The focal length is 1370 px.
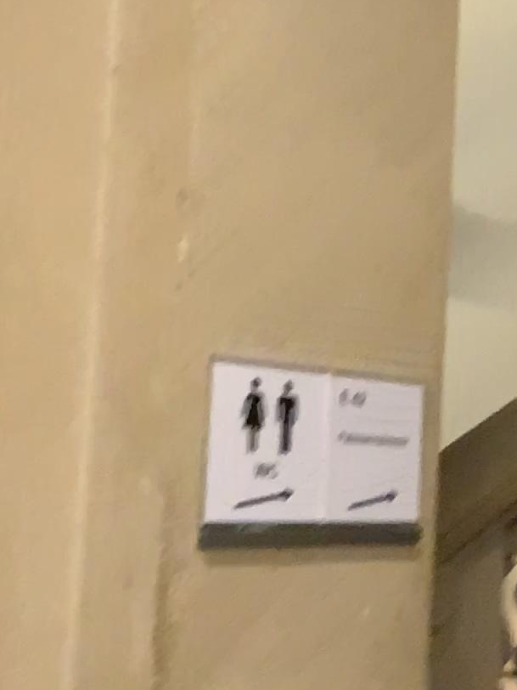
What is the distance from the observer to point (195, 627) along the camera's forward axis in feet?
5.68

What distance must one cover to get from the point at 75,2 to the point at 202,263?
0.39m

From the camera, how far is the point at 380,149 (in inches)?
78.5

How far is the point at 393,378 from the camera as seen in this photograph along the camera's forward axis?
2.00 meters

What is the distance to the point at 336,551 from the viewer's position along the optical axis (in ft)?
6.22

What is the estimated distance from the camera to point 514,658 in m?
2.96

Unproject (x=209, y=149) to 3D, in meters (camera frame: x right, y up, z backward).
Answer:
(-0.06, 0.25, -1.76)

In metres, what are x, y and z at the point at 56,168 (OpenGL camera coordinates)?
(-0.26, 0.23, -1.79)

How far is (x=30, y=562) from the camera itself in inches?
69.0

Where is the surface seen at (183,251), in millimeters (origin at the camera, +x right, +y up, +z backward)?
(-94, 119, -1742)

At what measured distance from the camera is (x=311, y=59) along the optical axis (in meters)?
1.90

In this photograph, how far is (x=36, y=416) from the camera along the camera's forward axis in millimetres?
1764

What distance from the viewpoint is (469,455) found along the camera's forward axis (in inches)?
117
